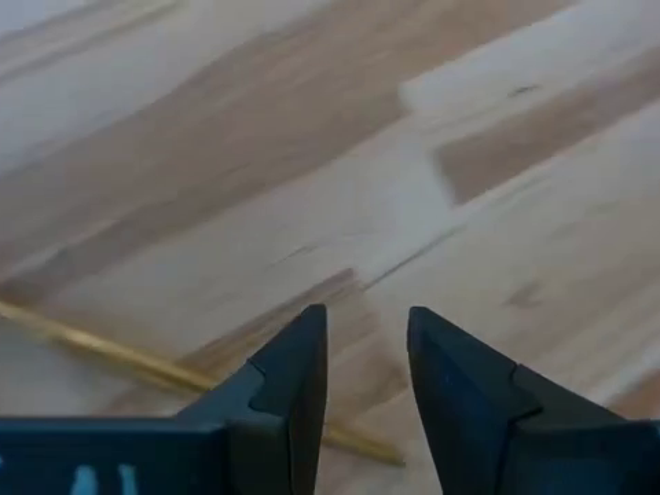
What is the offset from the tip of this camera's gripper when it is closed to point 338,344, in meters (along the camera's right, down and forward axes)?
(-0.008, 0.011, 0.032)

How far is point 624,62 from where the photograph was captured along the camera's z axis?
166 millimetres

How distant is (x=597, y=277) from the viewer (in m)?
0.163

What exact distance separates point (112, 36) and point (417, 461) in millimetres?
162

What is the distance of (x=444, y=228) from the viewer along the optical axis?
15.0 centimetres

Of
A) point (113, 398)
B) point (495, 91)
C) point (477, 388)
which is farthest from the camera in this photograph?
point (495, 91)

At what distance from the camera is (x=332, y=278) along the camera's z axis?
141 mm

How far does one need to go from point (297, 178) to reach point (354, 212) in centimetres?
2.1

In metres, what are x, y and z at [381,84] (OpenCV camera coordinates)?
(0.017, -0.053, 0.145)

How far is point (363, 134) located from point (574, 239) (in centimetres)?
8.7

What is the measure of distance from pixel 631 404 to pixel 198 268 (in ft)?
0.549

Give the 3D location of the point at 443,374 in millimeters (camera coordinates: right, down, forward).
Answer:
(21, 23, 81)

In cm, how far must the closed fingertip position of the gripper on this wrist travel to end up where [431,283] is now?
4.6

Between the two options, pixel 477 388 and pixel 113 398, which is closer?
pixel 477 388

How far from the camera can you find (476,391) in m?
0.068

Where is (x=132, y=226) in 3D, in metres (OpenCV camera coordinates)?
(-0.057, -0.006, 0.128)

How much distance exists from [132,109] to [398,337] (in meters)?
0.107

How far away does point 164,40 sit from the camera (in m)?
0.130

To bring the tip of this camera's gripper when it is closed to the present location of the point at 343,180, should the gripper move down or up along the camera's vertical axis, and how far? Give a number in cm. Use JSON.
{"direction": "up", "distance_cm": 4.1}

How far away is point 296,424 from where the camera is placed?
2.36 inches

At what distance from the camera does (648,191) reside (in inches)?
6.63

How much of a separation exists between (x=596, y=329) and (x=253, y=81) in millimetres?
149

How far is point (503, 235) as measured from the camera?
15.5 cm

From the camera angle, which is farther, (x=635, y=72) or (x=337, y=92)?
(x=635, y=72)

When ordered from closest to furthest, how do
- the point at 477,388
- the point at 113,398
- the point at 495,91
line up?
1. the point at 477,388
2. the point at 113,398
3. the point at 495,91

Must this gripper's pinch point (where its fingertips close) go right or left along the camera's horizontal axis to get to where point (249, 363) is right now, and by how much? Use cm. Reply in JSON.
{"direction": "left", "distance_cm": 2.4}

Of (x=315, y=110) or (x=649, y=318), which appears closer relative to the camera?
(x=315, y=110)
